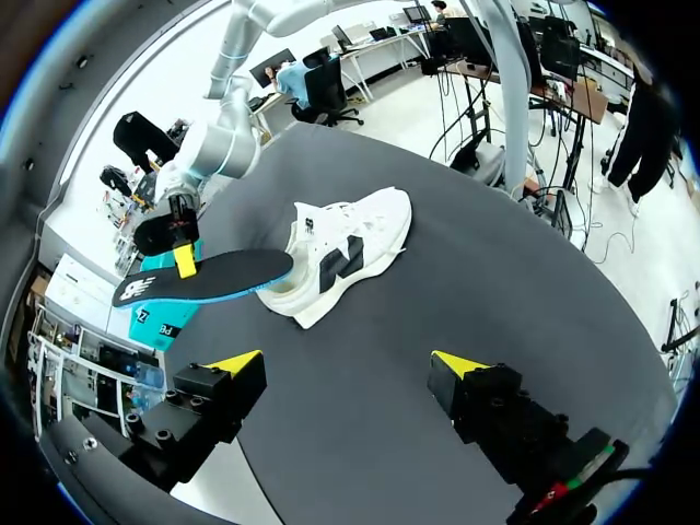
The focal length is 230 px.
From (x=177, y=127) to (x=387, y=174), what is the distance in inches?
111.39

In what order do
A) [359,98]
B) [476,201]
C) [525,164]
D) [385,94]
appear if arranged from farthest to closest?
1. [359,98]
2. [385,94]
3. [525,164]
4. [476,201]

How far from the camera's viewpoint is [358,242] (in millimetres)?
335

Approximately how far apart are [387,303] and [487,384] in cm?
27.7

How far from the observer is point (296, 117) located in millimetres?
2222

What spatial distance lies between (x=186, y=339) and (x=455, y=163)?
120.4 centimetres

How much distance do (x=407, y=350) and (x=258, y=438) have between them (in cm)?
31.2

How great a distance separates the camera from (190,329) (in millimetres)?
552

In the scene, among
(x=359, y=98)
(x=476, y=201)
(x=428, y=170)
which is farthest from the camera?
(x=359, y=98)

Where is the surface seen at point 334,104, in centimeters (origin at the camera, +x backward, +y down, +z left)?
(-201.8, -174.9, 14.6)

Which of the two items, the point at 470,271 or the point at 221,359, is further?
the point at 221,359

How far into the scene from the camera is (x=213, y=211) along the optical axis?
34.20 inches

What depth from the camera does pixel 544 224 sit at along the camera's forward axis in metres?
0.267

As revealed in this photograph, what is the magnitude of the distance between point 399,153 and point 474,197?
0.225 m

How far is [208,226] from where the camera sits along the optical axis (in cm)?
81.9

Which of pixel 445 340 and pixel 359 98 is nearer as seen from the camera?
pixel 445 340

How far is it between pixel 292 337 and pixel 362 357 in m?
0.137

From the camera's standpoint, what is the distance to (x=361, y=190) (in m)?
0.481

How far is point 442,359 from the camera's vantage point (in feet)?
0.302

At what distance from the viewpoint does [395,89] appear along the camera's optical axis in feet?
8.119

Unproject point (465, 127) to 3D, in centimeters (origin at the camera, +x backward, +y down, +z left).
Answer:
(-151.8, -120.3, -100.4)

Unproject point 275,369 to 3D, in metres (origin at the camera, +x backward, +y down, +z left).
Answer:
(-0.368, 0.179, 0.129)

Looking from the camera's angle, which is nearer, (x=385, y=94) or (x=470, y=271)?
(x=470, y=271)
